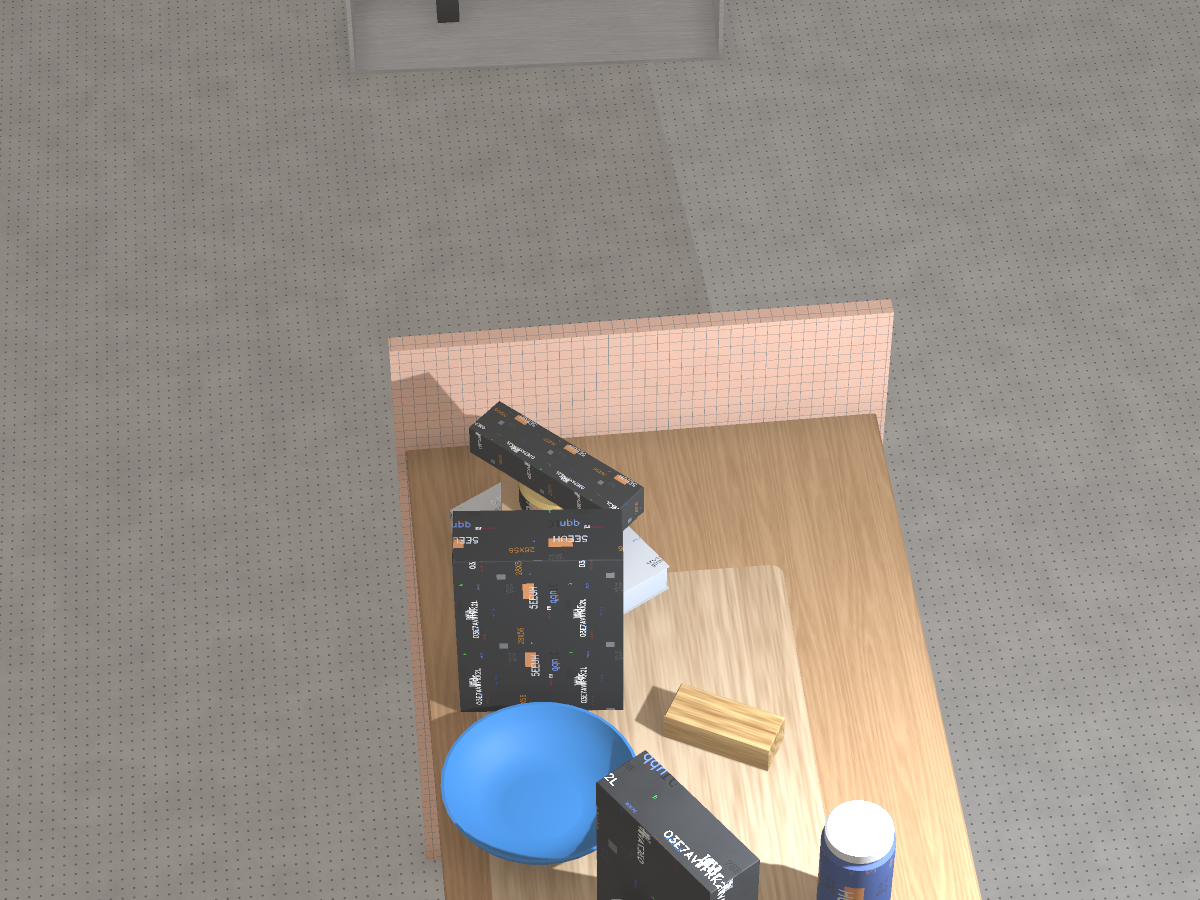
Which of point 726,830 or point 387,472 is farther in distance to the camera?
point 387,472

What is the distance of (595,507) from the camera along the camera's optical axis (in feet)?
10.904

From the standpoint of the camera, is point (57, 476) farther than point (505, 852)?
Yes

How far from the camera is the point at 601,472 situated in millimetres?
3347

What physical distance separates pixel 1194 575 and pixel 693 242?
2.962 feet

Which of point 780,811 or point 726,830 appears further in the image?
point 780,811

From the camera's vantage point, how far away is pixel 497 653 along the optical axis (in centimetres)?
328.0

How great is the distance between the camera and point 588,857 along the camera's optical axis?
10.594ft

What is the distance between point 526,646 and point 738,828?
26.9 centimetres

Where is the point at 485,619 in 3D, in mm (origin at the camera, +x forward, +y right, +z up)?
(3242, -110, -163)

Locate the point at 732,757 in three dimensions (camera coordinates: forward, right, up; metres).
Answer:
(3.303, 0.130, -0.301)

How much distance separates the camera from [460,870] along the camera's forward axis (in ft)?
10.563

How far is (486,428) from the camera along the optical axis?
11.116ft

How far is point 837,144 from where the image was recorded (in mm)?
5003

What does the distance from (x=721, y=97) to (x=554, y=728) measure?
195.7 centimetres

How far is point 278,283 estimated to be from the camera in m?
4.811

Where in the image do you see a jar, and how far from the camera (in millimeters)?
(856, 853), 3049 millimeters

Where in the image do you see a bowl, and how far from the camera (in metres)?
(531, 781), 3.285 metres

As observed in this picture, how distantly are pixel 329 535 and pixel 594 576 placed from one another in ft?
4.395
